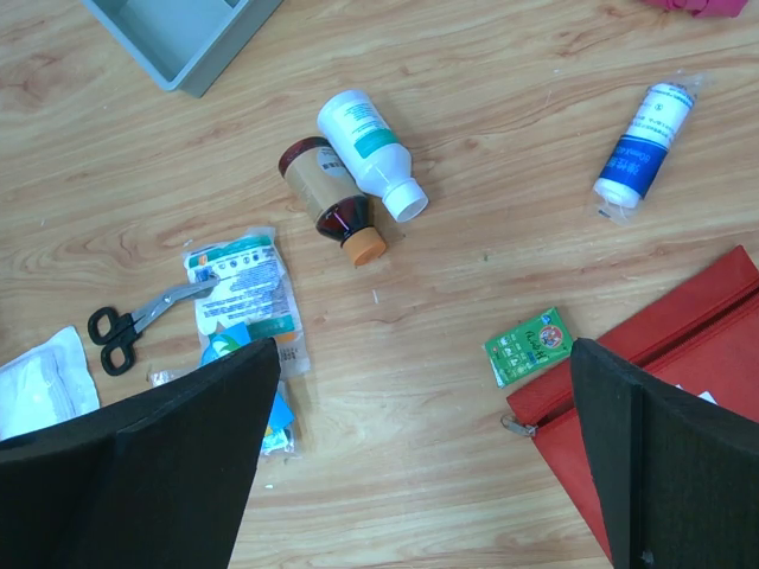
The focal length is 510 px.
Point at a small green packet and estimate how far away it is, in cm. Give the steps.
Pixel: (534, 344)
Edges: (492, 366), (566, 329)
Size in the image = sqrt((566 - 492)^2 + (366 - 329)^2) = 83 px
Physical size: about 5.7 cm
Depth = focal length * physical size / size in the image = 510 * 5.7 / 83 = 35.0 cm
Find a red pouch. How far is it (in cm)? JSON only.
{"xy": [719, 340], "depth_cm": 32.4}
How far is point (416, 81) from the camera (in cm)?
40.6
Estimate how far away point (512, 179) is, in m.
0.384
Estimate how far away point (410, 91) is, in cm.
40.7
